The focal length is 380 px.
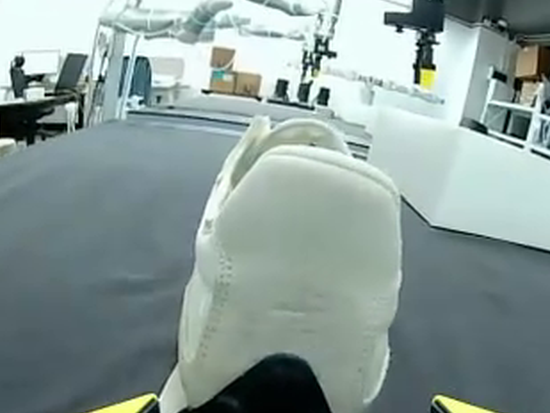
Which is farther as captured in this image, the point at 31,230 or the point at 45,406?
the point at 31,230

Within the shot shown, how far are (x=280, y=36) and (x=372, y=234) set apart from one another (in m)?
2.56

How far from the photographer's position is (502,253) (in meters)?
0.43

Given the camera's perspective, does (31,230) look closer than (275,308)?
No

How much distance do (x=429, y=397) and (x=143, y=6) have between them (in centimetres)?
207.3

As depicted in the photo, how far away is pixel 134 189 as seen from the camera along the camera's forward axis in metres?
0.42

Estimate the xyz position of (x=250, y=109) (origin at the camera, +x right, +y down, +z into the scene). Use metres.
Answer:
(-0.128, -0.496, 1.859)

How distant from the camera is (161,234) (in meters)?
0.31

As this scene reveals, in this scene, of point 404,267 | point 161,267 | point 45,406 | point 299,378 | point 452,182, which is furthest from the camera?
point 452,182

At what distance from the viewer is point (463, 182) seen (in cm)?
45.3

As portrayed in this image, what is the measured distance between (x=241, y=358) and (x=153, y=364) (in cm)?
10.1

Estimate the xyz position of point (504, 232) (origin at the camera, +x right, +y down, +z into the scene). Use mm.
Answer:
(339, 27, 480)

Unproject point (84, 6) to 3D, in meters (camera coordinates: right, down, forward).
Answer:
(-2.652, -2.910, 4.215)

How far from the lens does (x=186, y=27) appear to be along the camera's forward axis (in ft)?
5.39

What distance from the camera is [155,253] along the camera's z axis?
0.908ft

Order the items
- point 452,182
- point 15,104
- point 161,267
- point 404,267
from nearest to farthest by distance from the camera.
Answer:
point 161,267 < point 404,267 < point 452,182 < point 15,104

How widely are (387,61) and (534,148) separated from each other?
83.62 inches

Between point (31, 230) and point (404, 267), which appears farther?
point (404, 267)

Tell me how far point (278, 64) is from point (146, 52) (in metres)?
1.69

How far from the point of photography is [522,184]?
0.45m

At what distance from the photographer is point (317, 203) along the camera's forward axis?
87 millimetres

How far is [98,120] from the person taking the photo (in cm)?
209.2

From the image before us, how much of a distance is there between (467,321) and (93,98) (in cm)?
235.1
